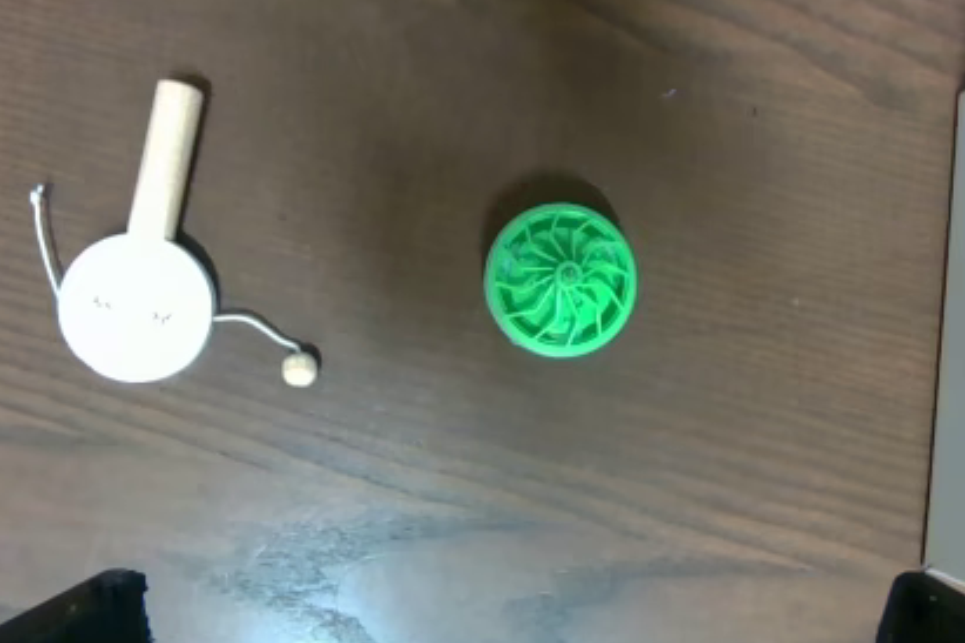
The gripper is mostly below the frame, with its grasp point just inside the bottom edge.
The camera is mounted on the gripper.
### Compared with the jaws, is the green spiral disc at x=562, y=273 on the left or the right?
right

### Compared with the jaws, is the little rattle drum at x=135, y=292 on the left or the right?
left

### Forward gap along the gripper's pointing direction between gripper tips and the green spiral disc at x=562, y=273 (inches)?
6.5 inches

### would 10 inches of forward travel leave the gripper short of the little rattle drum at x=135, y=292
no

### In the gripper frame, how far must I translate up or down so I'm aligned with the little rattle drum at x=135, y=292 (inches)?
down 1.0 inches

